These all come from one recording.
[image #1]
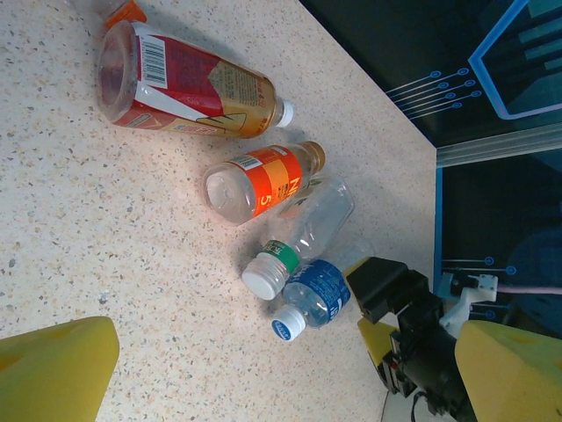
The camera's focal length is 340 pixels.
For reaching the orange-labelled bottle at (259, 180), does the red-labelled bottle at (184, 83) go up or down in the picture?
Down

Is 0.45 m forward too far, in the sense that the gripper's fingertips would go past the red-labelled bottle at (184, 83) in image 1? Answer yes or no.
Yes

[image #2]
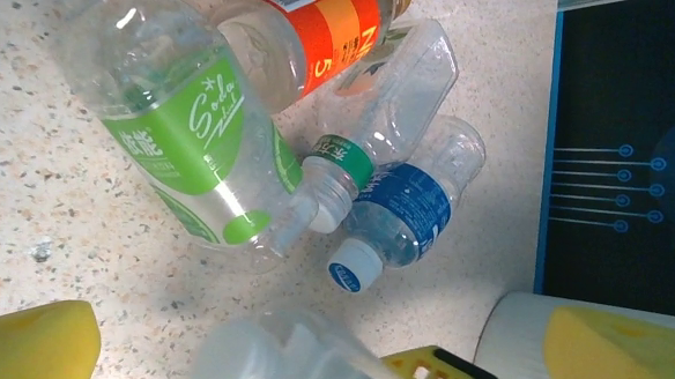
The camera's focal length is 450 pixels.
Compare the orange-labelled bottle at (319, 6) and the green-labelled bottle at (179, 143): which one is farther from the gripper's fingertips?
The orange-labelled bottle

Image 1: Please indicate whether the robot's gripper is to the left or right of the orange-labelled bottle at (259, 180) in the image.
Right

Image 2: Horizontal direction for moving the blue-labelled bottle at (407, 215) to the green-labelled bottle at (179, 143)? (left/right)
Left

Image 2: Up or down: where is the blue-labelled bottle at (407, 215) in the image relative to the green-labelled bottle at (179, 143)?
Down

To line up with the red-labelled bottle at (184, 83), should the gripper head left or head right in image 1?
Left

